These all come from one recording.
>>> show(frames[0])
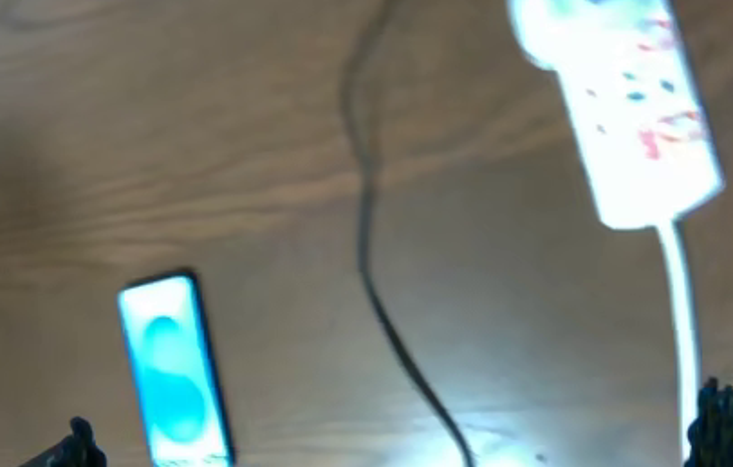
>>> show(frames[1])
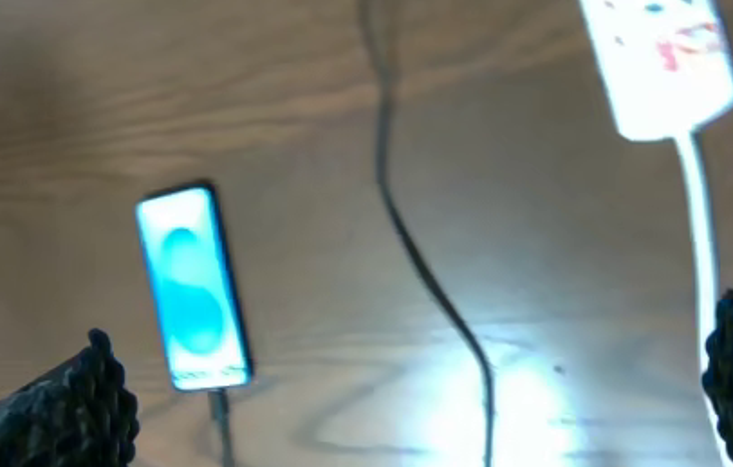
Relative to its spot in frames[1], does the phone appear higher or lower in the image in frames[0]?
lower
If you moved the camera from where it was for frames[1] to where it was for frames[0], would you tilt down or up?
up
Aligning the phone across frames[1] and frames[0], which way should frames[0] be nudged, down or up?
up
